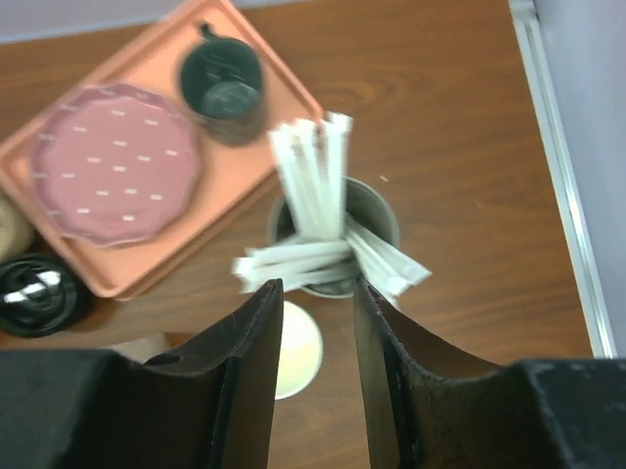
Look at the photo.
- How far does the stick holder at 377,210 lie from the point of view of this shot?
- 13.3 inches
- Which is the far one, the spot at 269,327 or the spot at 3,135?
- the spot at 3,135
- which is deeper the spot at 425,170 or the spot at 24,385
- the spot at 425,170
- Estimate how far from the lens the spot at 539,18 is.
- 21.7 inches
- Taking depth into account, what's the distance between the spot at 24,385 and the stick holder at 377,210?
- 12.4 inches
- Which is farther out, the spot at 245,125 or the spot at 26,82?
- the spot at 26,82
